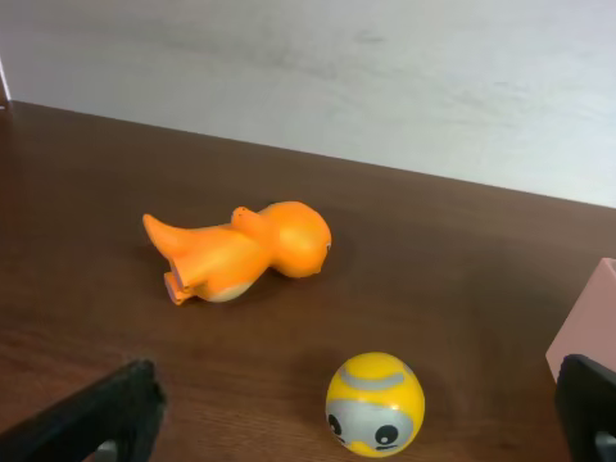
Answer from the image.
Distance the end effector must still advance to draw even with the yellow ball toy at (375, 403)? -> Approximately 9.0 centimetres.
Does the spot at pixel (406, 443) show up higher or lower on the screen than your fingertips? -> The spot at pixel (406, 443) is lower in the photo.
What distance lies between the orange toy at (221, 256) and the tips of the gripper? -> 23.5 centimetres in a straight line.
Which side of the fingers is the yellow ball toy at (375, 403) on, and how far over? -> My estimate is 0.7 centimetres to the right.
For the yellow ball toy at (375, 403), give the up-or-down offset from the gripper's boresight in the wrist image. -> 11.0 centimetres down in the wrist view.
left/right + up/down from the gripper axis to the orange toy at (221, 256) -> You'd move 10.4 centimetres to the left and 7.8 centimetres down.
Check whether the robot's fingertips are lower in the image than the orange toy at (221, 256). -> Yes.
